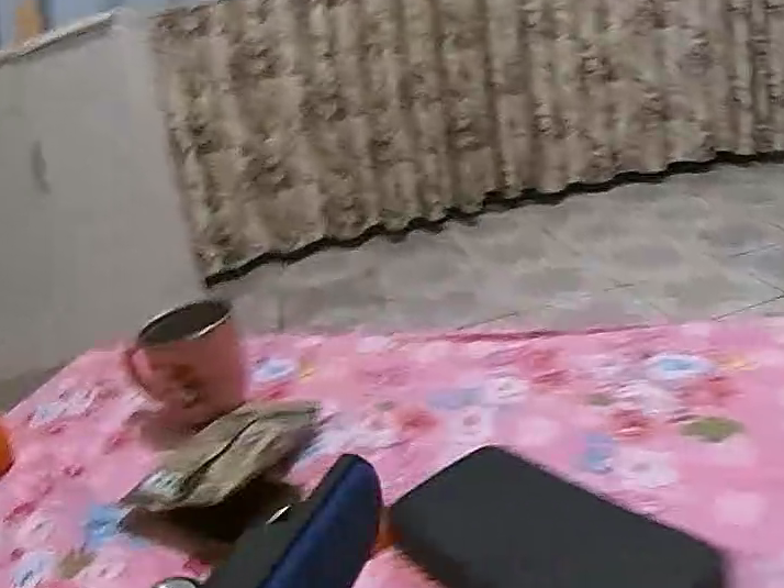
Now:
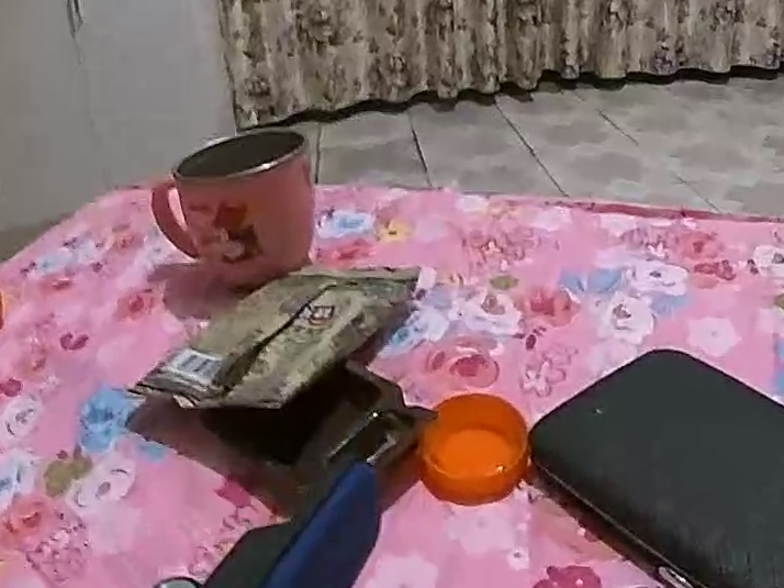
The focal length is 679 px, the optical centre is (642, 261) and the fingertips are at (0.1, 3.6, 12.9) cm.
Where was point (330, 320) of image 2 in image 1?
[254, 443]
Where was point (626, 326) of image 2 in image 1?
[472, 431]
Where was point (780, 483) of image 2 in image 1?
[554, 538]
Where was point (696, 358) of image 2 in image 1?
[509, 451]
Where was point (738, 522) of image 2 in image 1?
[518, 564]
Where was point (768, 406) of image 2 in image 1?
[555, 482]
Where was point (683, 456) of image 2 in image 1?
[487, 521]
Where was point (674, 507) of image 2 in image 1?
[478, 557]
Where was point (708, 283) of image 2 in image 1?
[544, 390]
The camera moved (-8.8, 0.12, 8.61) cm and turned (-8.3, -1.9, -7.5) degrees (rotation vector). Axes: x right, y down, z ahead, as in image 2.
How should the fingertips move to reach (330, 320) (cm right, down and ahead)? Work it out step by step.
Match in image 1: (254, 443)
Lens distortion: too large to triangulate
Estimated depth ≈ 26.3 cm
Right of the camera ≈ -13.1 cm
Down from the camera ≈ 2.5 cm
Offset = (right, down, depth) - fingertips = (-13.1, 2.5, 26.3) - (0.1, 3.6, 12.9) = (-13.2, -1.1, 13.4) cm
Would closing now pinch that exact spot? no
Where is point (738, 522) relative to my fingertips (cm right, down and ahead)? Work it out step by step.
Match in image 1: (518, 564)
Lens distortion: too large to triangulate
Estimated depth ≈ 19.6 cm
Right of the camera ≈ 2.9 cm
Down from the camera ≈ 8.0 cm
Offset = (right, down, depth) - fingertips = (2.9, 8.0, 19.6) - (0.1, 3.6, 12.9) = (2.8, 4.4, 6.7) cm
Would closing now pinch that exact spot? no
